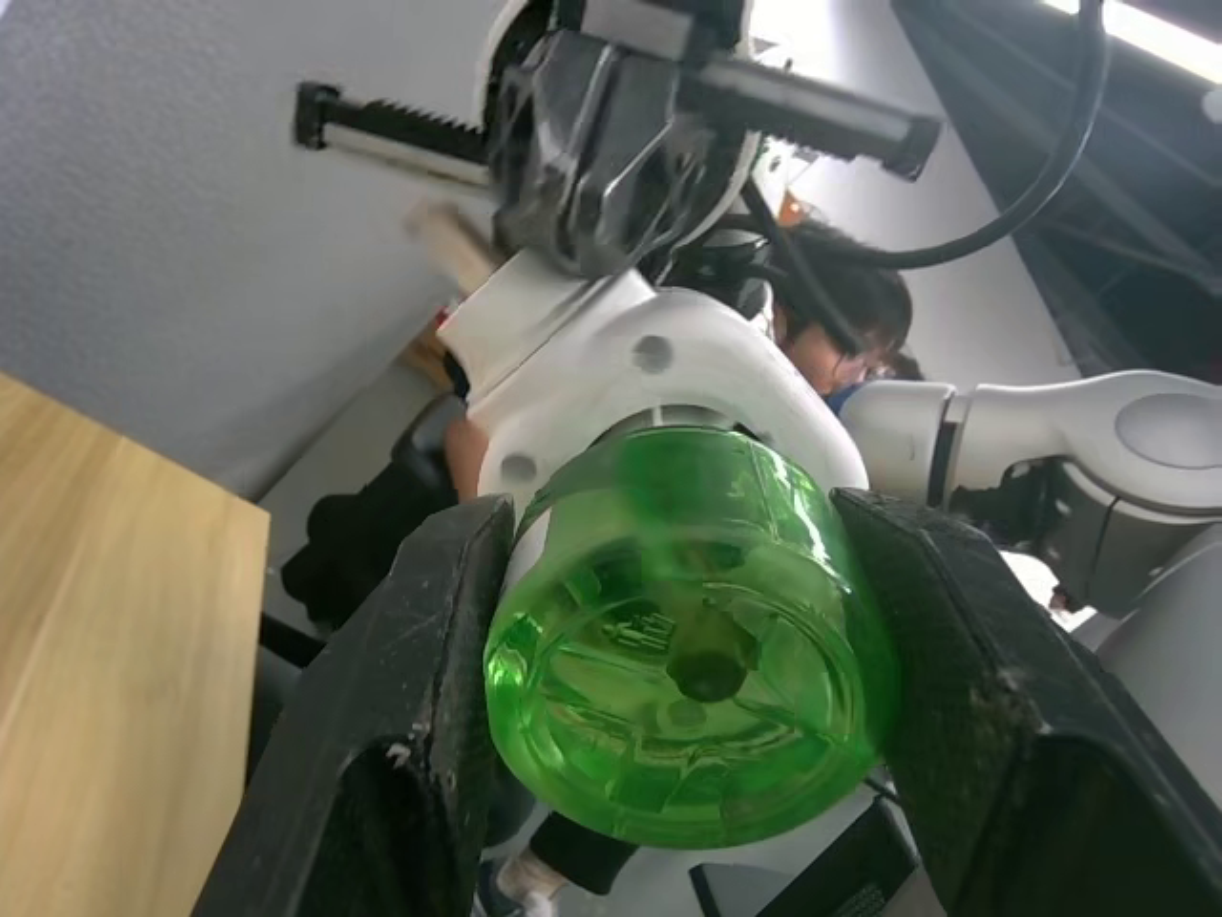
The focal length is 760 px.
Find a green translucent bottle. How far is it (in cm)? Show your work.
Pixel: (690, 663)
Endpoints: (691, 428), (691, 847)
Apparent size = 847 − 428 = 419 px
Actual size ≈ 4.8 cm
Distance from the camera = focal length × actual size / apparent size = 760 × 4.8 / 419 = 8.7 cm
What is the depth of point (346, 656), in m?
0.066
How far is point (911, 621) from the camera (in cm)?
7.6
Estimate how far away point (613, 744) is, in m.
0.085
